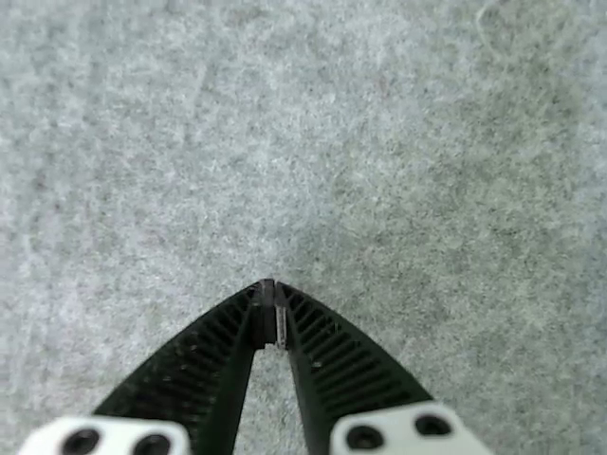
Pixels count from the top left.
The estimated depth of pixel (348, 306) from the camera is 5.4 inches.
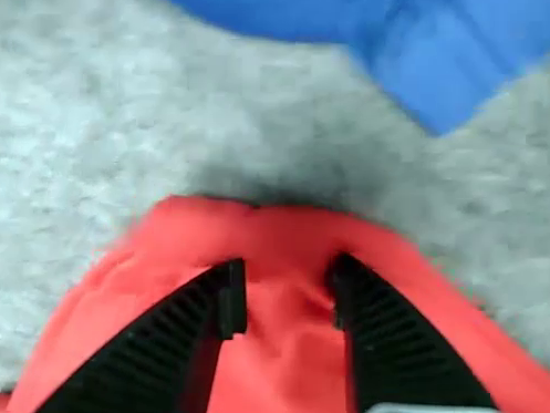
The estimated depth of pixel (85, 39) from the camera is 3.9 inches.
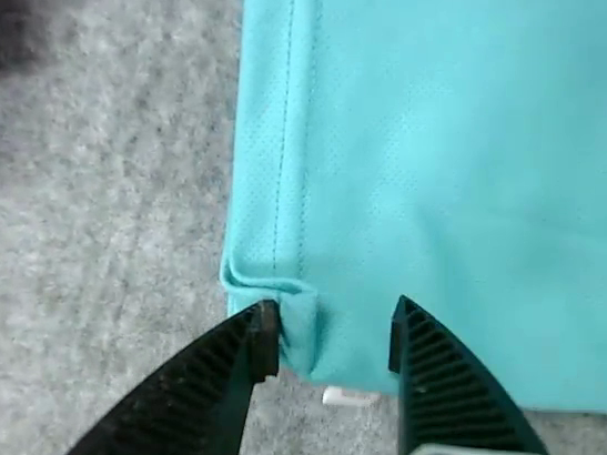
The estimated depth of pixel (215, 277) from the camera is 5.7 inches.
